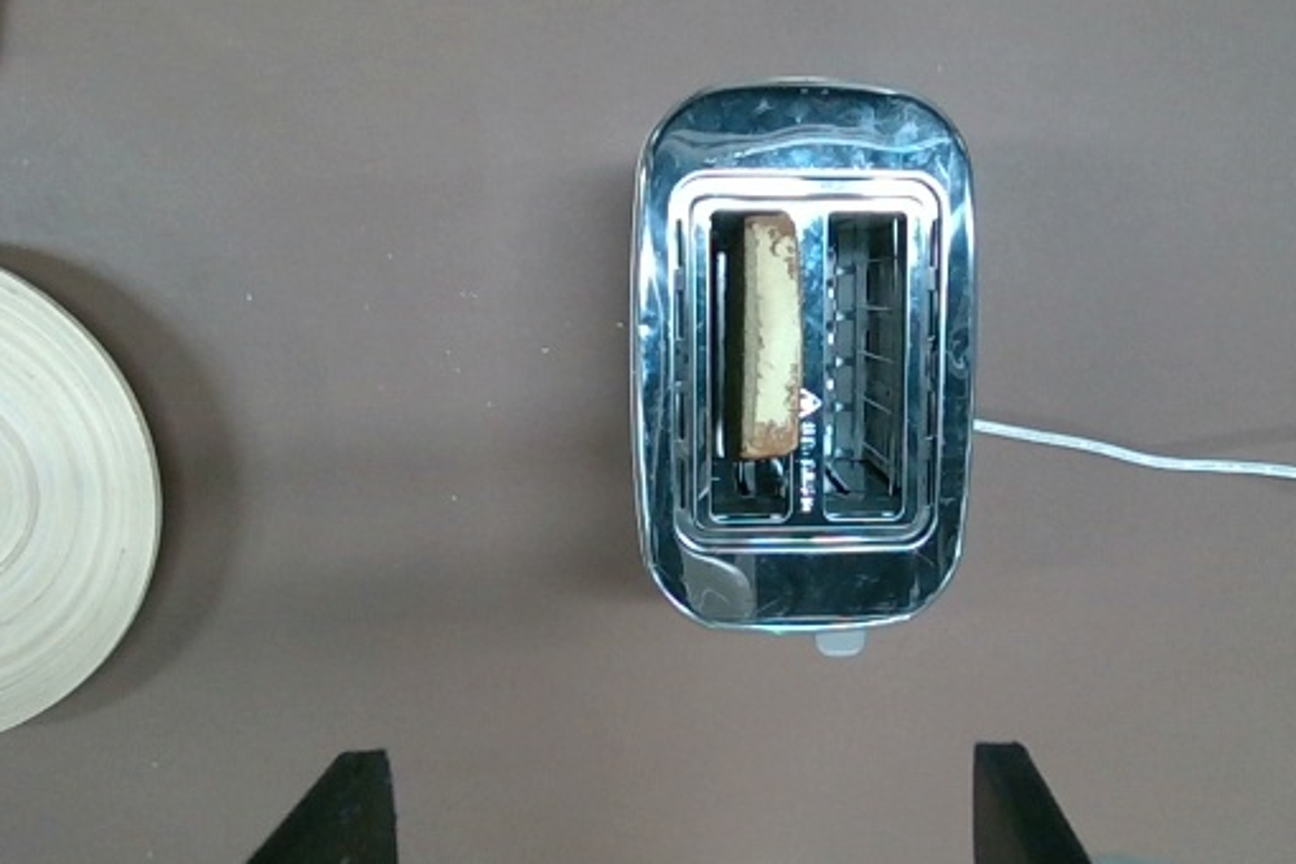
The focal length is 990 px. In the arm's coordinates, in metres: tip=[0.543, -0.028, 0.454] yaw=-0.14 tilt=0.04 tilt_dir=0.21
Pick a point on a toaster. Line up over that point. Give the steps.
Toaster: at (804, 263)
Spot straight below the gripper: (698, 470)
Error right in the image ~ 0.049 m
Error up in the image ~ 0.094 m
Image right, in the arm's axes = (cos(yaw), sin(yaw)) = (cos(-0.14), sin(-0.14)) = (0.990, -0.140)
Image up, in the arm's axes = (-sin(yaw), cos(yaw)) = (0.140, 0.990)
Move = error right * image right + error up * image up = 0.049 * (0.990, -0.140) + 0.094 * (0.140, 0.990) = (0.062, 0.086) m
Target = tip + move = (0.543, -0.028) + (0.062, 0.086) = (0.605, 0.058) m
Distance to move = sqrt(0.062**2 + 0.086**2) = 0.106 m
Lined up before the move (within 0.02 m)? 0.106 >= 0.02, so no
